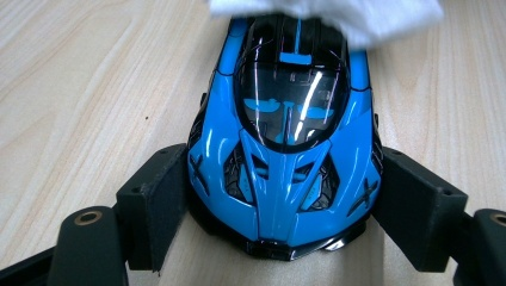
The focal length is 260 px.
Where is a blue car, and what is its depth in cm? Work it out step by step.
Position in the image: (285, 155)
Endpoints: (189, 138), (378, 138)
Size in the image = 378 - 189 = 189 px
Real size ≈ 6.1 cm
Distance = focal length * real size / size in the image = 260 * 6.1 / 189 = 8.4 cm
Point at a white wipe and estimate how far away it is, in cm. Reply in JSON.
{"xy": [372, 20], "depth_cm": 9.0}
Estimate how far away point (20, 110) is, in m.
0.124
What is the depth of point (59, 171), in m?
0.110
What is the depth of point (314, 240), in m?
0.073
